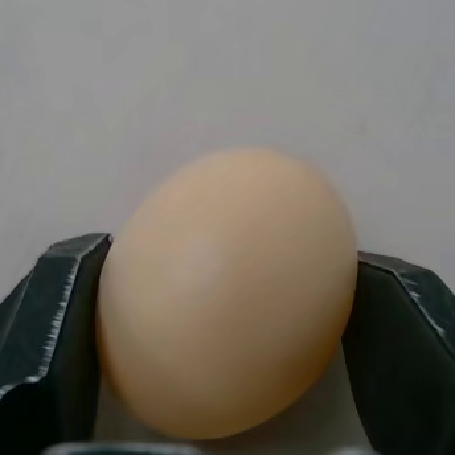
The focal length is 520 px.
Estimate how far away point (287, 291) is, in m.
0.08
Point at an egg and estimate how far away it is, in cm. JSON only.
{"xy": [229, 275], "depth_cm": 7.5}
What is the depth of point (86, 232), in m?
0.10
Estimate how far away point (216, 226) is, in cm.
7.8
